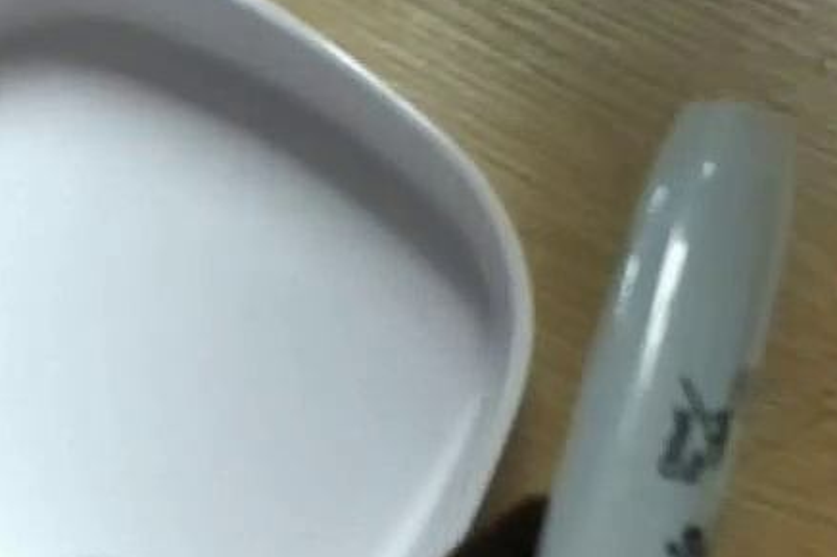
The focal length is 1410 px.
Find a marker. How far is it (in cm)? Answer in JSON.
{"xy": [676, 289], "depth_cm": 14.1}
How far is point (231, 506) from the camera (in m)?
0.34
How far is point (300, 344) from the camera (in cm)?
33.0
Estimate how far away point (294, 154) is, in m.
0.32
